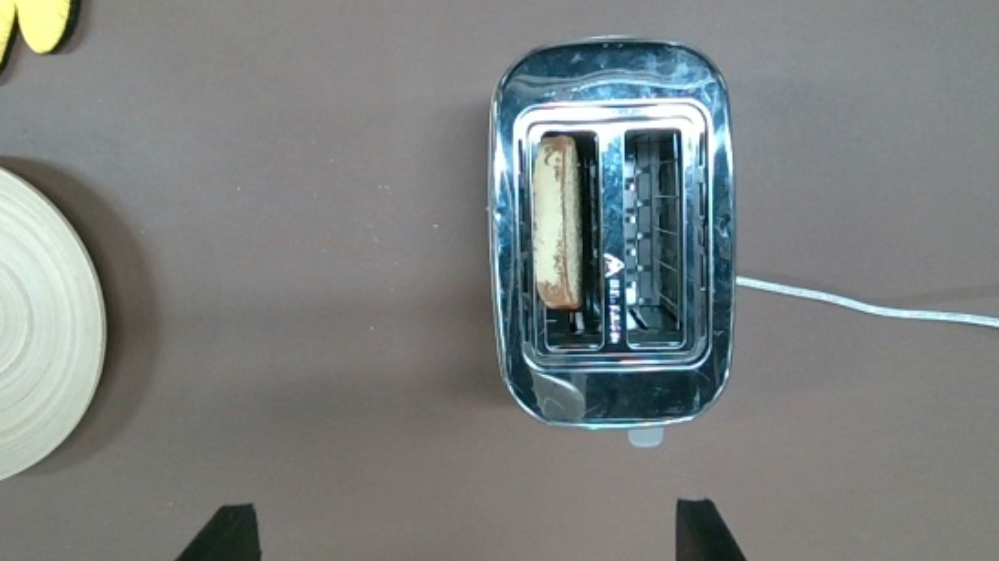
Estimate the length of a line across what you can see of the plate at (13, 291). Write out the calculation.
Actual size ≈ 26.9 cm
Edge pixels: (16, 178), (16, 472)
Size in pixels = 472 − 178 = 294 px
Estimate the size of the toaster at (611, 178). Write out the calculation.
Actual size ≈ 24.6 cm
Edge pixels: (611, 39), (611, 426)
Size in pixels = 426 − 39 = 387 px
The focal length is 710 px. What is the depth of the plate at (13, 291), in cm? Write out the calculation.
Distance = focal length × actual size ÷ size in pixels = 710 × 26.9 ÷ 294 = 65.0 cm
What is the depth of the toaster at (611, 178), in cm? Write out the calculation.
Distance = focal length × actual size ÷ size in pixels = 710 × 24.6 ÷ 387 = 45.1 cm
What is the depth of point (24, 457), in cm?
64.0
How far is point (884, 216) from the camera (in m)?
0.616
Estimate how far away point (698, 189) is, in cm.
44.5
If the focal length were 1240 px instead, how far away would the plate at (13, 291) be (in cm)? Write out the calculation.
Distance = focal length × actual size ÷ size in pixels = 1240 × 26.9 ÷ 294 = 113.5 cm
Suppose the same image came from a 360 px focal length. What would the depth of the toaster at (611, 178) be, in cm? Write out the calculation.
Distance = focal length × actual size ÷ size in pixels = 360 × 24.6 ÷ 387 = 22.9 cm
